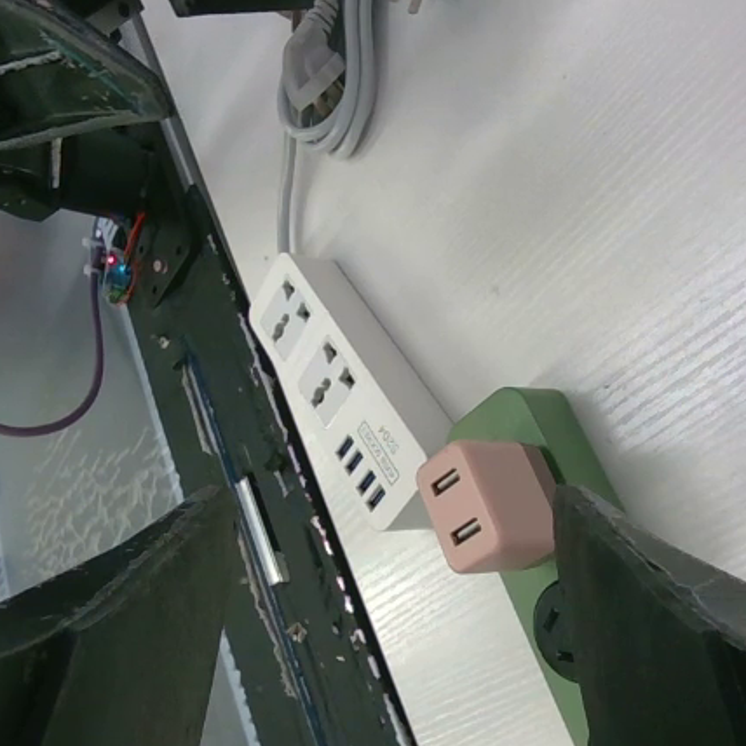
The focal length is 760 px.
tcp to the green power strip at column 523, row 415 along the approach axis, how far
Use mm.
Around 97 millimeters to go.
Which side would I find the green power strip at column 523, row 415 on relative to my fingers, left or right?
Should be right.
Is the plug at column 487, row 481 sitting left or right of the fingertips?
Right.
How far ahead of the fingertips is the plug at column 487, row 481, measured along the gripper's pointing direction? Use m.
That'd be 0.054 meters.
